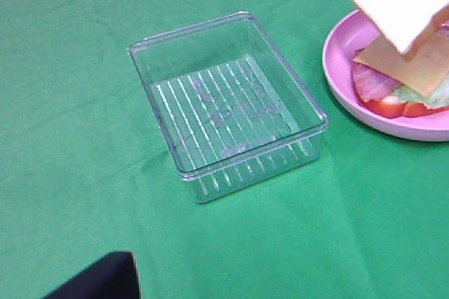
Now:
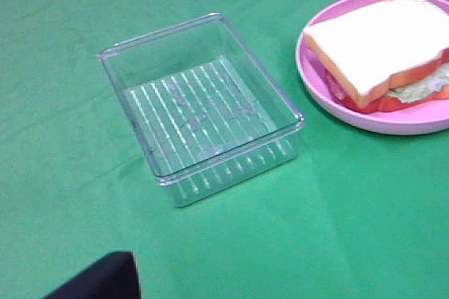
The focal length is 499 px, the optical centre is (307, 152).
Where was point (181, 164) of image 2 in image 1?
[204, 161]
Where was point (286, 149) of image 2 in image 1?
[308, 150]
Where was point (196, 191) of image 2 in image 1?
[217, 188]
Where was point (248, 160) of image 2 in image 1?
[270, 160]
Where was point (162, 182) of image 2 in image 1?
[185, 178]
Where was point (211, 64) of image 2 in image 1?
[237, 62]
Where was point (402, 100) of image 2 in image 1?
[428, 106]
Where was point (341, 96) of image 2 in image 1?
[366, 99]
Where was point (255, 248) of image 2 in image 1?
[273, 248]
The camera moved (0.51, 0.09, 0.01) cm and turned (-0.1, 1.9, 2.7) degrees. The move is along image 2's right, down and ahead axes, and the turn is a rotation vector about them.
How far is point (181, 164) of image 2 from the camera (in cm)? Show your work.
Match in image 1: (204, 161)
Lens distortion: small
Corrected for the turn = (204, 161) rotated by (0.1, -1.9, -2.7) degrees = (187, 165)
Shift in x = 187 - 181 = 6 px, too small to triangulate
Depth ≈ 46.1 cm
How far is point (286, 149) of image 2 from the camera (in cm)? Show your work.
Match in image 1: (308, 150)
Lens distortion: small
Corrected for the turn = (308, 150) rotated by (0.1, -1.9, -2.7) degrees = (291, 149)
Shift in x = 291 - 286 = 5 px, too small to triangulate
Depth ≈ 44.5 cm
